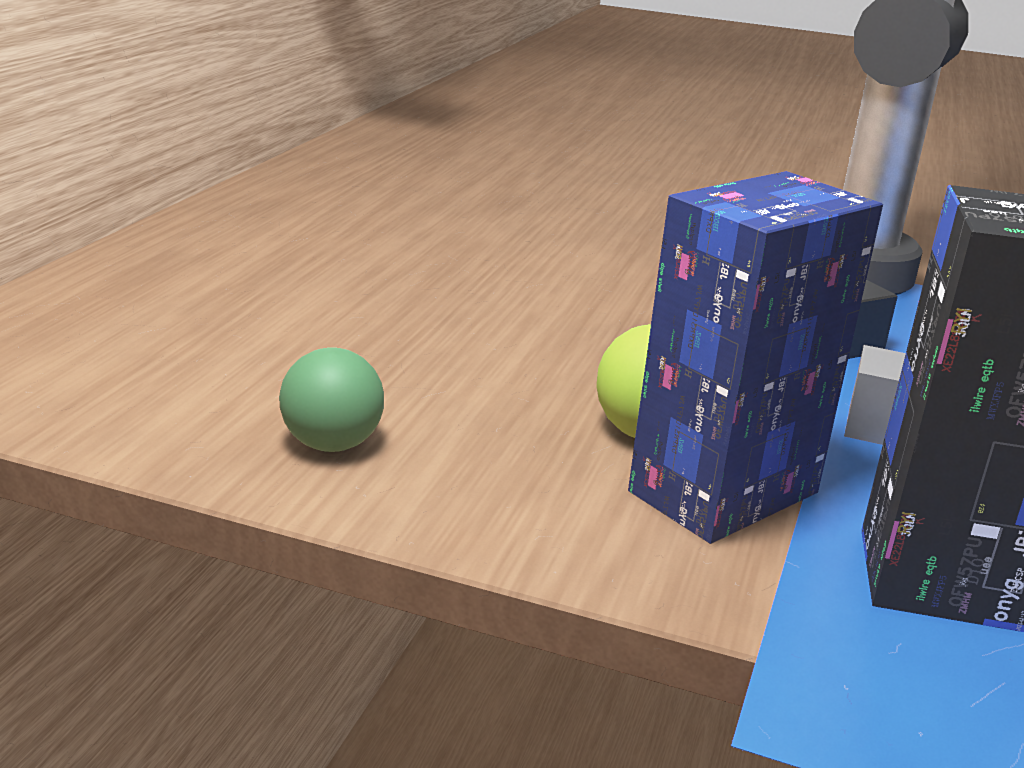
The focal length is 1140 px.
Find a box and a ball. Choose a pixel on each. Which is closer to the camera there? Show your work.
Box: pixel (748, 347), depth ≈ 53.4 cm
Ball: pixel (331, 399), depth ≈ 60.5 cm
Comparison: 53.4 < 60.5
Answer: box
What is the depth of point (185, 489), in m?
0.595
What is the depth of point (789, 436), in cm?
59.1
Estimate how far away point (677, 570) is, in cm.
56.2
